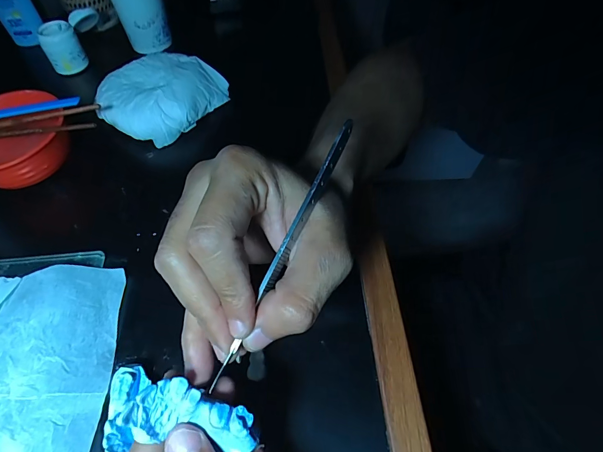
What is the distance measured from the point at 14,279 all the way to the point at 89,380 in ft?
0.35

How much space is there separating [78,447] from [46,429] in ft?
0.08

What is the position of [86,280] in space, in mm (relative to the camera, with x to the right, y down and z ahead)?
(-169, 43, 261)

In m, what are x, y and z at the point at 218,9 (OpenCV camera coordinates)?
(-0.126, -0.325, 0.508)

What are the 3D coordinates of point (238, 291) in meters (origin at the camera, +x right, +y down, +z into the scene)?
(-0.027, 0.028, 0.147)

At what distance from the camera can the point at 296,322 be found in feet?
0.49

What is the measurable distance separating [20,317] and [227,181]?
0.21m

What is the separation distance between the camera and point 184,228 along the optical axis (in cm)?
15.6

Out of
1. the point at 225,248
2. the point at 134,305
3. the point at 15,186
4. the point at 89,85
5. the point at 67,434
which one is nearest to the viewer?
the point at 225,248

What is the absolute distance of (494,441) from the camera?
0.41 m

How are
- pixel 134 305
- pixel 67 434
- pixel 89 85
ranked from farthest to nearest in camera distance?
pixel 89 85
pixel 134 305
pixel 67 434

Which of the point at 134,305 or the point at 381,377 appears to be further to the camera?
the point at 134,305

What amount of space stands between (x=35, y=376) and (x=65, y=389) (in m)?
0.02

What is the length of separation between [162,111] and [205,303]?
10.14 inches

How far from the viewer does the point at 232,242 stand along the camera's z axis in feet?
0.46

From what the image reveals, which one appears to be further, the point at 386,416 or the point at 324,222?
the point at 386,416

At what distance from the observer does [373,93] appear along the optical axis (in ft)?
0.98

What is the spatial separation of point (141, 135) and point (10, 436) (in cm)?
26.7

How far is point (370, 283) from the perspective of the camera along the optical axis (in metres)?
0.28

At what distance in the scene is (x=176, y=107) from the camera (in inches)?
13.49

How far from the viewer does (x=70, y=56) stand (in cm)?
41.4

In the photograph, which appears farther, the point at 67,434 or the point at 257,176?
the point at 67,434

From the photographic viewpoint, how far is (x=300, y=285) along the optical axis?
0.510ft
